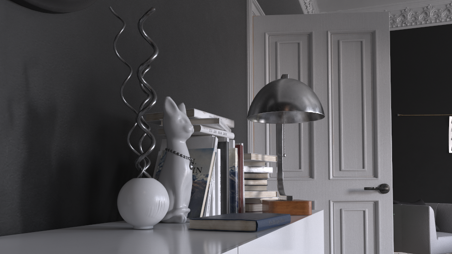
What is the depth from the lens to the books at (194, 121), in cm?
170.0
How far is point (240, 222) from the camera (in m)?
1.186
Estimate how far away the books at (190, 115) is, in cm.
170.9
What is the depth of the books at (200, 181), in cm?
156.1
